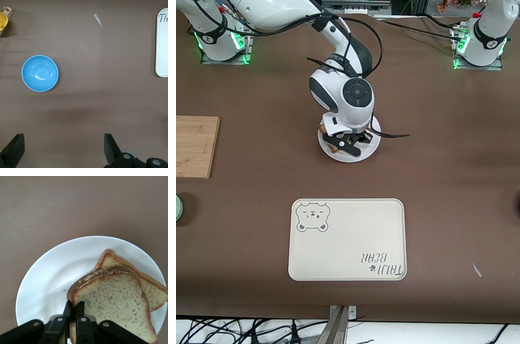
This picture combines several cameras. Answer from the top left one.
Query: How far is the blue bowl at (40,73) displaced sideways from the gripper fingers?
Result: left: 12.0 cm
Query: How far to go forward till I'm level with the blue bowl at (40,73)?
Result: around 37.3 cm
